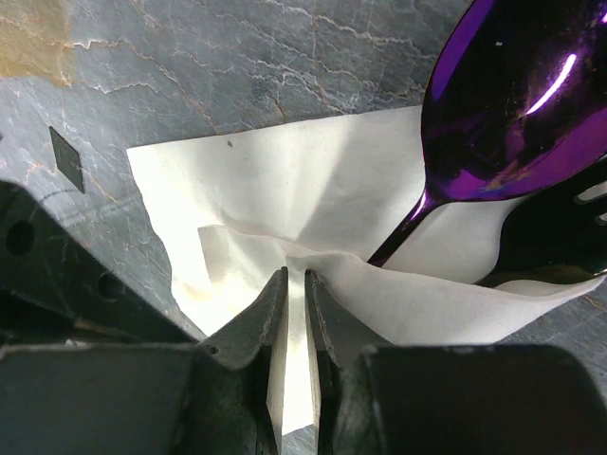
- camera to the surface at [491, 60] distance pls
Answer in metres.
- That's 0.08m.
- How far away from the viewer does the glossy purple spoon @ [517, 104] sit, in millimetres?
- It's roughly 80mm from the lens.
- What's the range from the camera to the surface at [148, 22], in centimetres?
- I'd estimate 15cm.
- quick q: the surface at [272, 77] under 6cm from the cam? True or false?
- False
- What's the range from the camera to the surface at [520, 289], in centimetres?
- The camera is 10cm from the surface at [520, 289].
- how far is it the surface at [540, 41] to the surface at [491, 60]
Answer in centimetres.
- Around 1cm, point to point.
